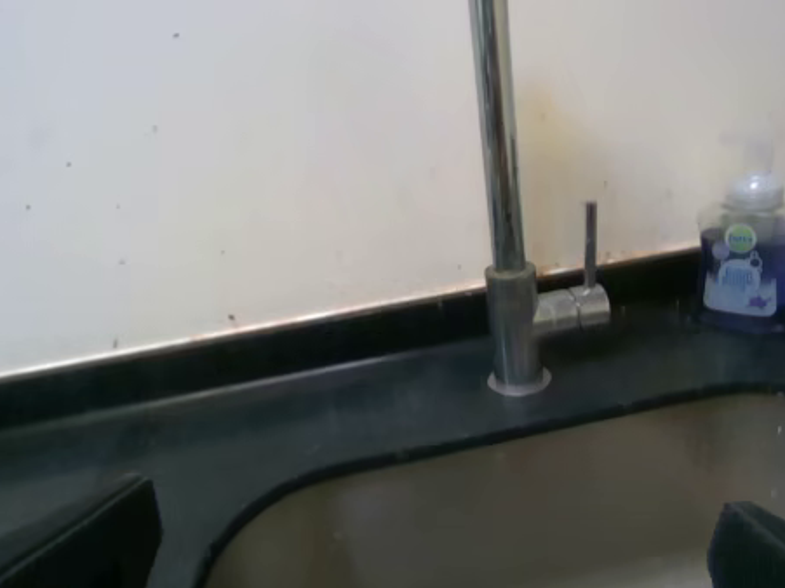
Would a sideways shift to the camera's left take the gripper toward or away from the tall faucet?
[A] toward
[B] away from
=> B
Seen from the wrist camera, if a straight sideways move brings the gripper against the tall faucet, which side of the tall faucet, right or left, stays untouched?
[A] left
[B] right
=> B
